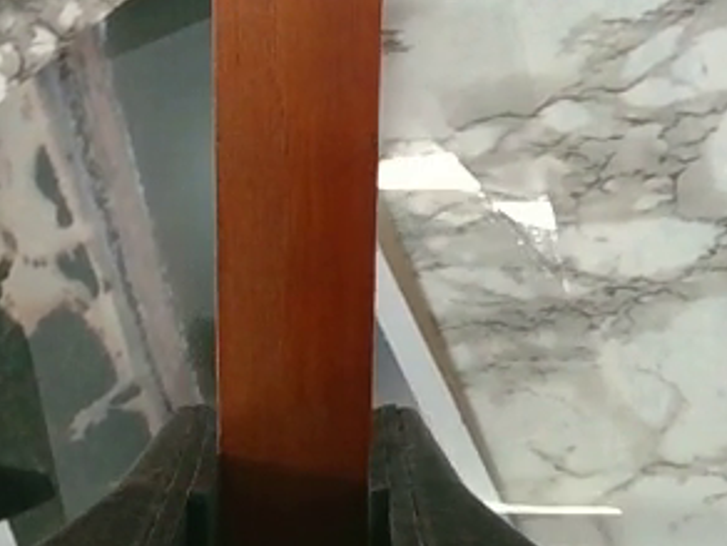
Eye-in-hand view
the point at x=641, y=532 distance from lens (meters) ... 0.420
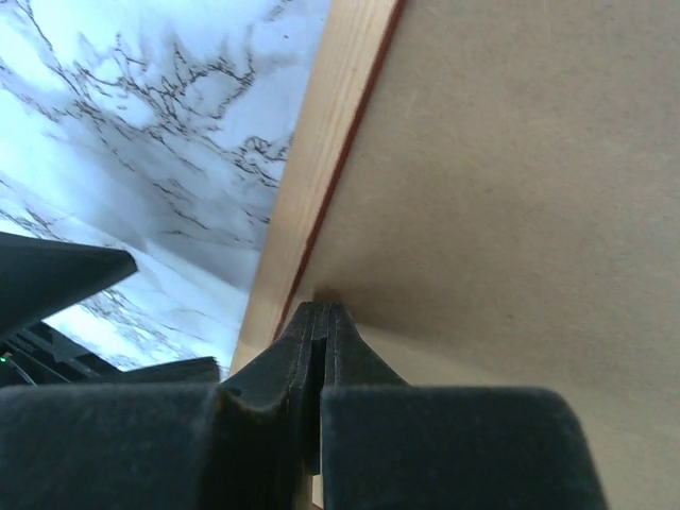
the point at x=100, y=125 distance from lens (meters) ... 0.168
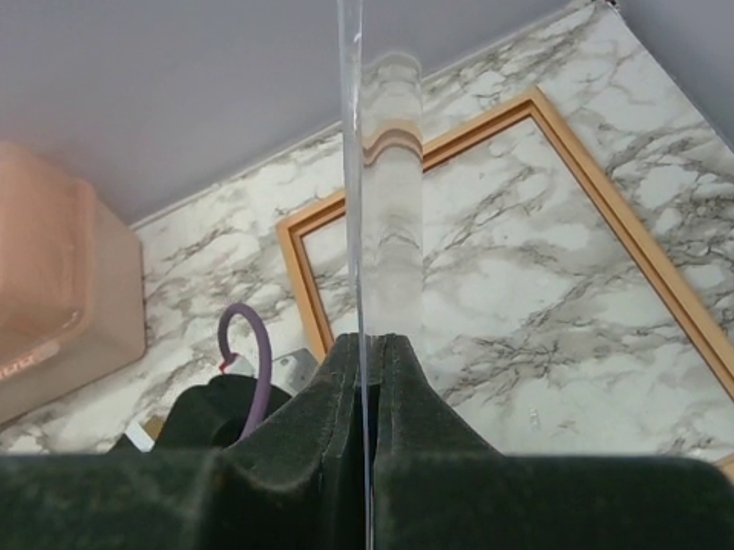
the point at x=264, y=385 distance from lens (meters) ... 0.359
